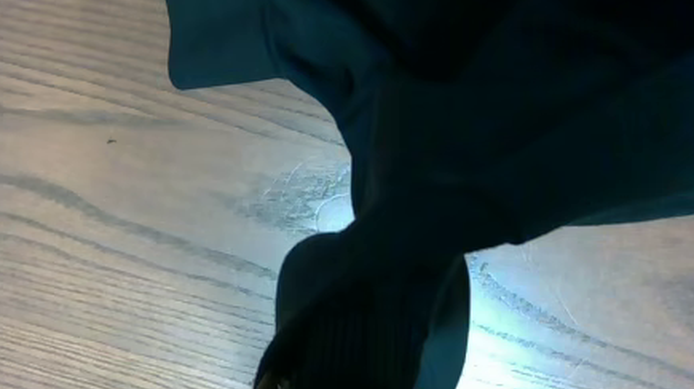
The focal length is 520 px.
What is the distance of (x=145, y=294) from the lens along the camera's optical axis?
0.301 metres

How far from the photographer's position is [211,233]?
0.938ft

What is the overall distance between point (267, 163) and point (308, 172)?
0.023 m

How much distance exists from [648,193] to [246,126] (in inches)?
7.35

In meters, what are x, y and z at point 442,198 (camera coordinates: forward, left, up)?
(0.223, -0.040, -0.002)

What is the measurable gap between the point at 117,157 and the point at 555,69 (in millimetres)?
228

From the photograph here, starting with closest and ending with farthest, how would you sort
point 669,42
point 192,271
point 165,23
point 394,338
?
point 394,338 < point 669,42 < point 165,23 < point 192,271

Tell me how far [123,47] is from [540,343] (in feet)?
0.879

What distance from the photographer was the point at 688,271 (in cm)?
25.1

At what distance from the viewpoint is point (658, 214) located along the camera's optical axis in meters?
0.236

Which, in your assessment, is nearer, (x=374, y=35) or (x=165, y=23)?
(x=374, y=35)

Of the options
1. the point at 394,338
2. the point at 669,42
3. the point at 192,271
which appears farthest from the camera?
the point at 192,271

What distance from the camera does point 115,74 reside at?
0.902 feet

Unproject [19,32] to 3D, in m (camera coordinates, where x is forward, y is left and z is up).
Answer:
(0.278, 0.183, 0.091)

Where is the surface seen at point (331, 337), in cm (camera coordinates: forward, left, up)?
(9.0, 0.3, -2.5)

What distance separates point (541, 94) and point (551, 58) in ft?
0.052

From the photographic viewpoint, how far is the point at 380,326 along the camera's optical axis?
0.306ft

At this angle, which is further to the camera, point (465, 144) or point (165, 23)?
point (165, 23)

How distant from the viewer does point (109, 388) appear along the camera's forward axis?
32.0 centimetres

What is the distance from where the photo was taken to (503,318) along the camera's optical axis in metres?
0.270

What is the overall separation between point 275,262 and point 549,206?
0.142m

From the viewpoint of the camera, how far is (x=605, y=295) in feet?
0.853

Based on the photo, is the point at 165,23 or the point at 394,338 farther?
the point at 165,23
